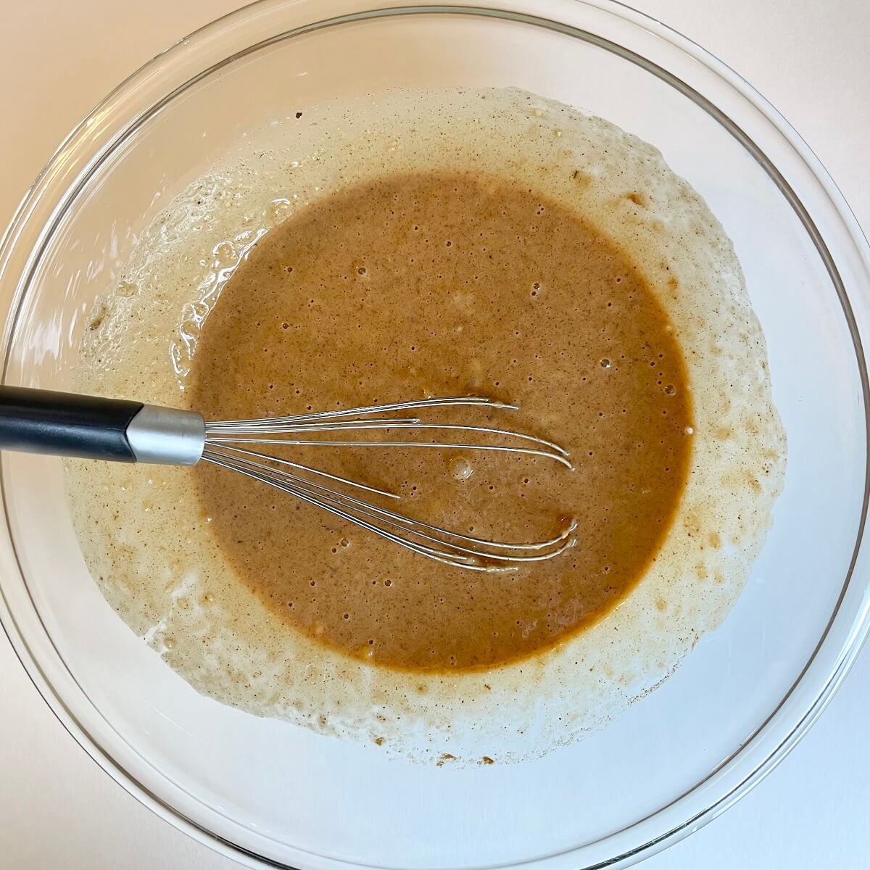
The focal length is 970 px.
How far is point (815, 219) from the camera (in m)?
0.296
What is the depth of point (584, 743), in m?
0.318
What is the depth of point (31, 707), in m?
0.307
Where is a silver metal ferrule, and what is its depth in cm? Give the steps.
Location: (167, 436)
Opposite edges: (127, 431), (204, 440)
Size in pixels = √((204 − 127)² + (440 − 431)²) = 78 px
Actual size ≈ 2.0 cm
Distance = focal length × actual size / size in pixels = 970 × 2.0 / 78 = 24.9 cm
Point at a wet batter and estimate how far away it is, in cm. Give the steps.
Location: (440, 339)
Opposite edges: (364, 186), (538, 649)
Size in pixels = √((538 − 364)² + (649 − 186)²) = 495 px
Actual size ≈ 16.0 cm
Distance = focal length × actual size / size in pixels = 970 × 16.0 / 495 = 31.4 cm
